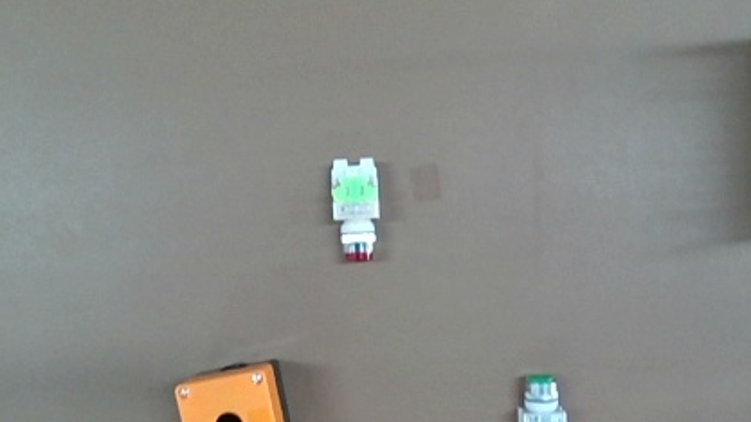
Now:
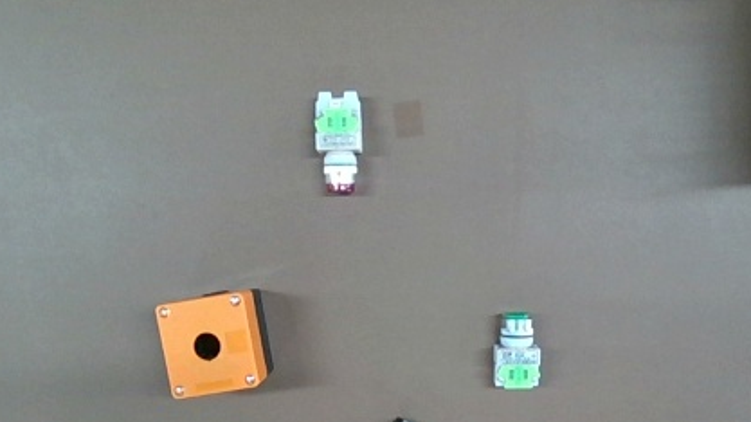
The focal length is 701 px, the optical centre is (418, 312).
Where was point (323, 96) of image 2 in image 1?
[338, 164]
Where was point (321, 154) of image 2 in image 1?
[338, 222]
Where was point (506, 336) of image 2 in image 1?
[531, 400]
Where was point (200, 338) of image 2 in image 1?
[222, 418]
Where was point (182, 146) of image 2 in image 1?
[195, 217]
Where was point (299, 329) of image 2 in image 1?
[320, 398]
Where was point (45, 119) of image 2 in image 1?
[52, 193]
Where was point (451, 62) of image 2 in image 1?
[467, 124]
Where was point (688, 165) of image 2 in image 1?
[708, 221]
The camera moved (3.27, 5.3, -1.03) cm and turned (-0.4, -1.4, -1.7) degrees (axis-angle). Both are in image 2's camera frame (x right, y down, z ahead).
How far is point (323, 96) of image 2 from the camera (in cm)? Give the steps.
In image 1: (338, 164)
Lens distortion: small
Corrected for the turn = (338, 164) rotated by (0.4, 1.4, 1.7) degrees = (360, 157)
Shift in y = 157 − 96 = 61 px
Pixels from centre = 157 − 312 = -155 px
Depth = (focal length × move down − pixels from centre × move ahead) ÷ shift = (701 × 5.3 − (-155) × (-1.03)) ÷ 61 = (3715.3 − 159.65) ÷ 61 = 3555.65 ÷ 61 = 58.3 cm
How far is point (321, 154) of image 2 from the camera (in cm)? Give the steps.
In image 1: (338, 222)
Lens distortion: small
Corrected for the turn = (338, 222) rotated by (0.4, 1.4, 1.7) degrees = (358, 215)
Shift in y = 215 − 154 = 61 px
Pixels from centre = 215 − 312 = -97 px
Depth = (focal length × move down − pixels from centre × move ahead) ÷ shift = (701 × 5.3 − (-97) × (-1.03)) ÷ 61 = (3715.3 − 99.91) ÷ 61 = 3615.39 ÷ 61 = 59.3 cm
